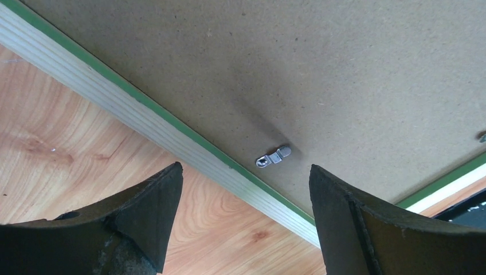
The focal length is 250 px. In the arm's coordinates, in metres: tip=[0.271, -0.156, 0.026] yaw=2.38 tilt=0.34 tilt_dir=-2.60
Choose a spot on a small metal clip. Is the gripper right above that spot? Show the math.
Small metal clip: pixel (274, 157)
Where the gripper would land: (243, 157)
Offset right in the image ≈ 0.020 m
Offset up in the image ≈ 0.000 m
Image right, in the arm's axes = (cos(yaw), sin(yaw)) = (cos(2.38), sin(2.38)) = (-0.724, 0.690)
Image up, in the arm's axes = (-sin(yaw), cos(yaw)) = (-0.690, -0.724)
Move = offset right · image right + offset up · image up = 0.020 · (-0.724, 0.690) + 0.000 · (-0.690, -0.724) = (-0.014, 0.014) m
Target = tip + move = (0.271, -0.156) + (-0.014, 0.014) = (0.257, -0.142) m
Distance to move = √((-0.014)² + 0.014²) = 0.01980 m
Lined up (within 0.02 m)? 0.01980 < 0.02, so yes
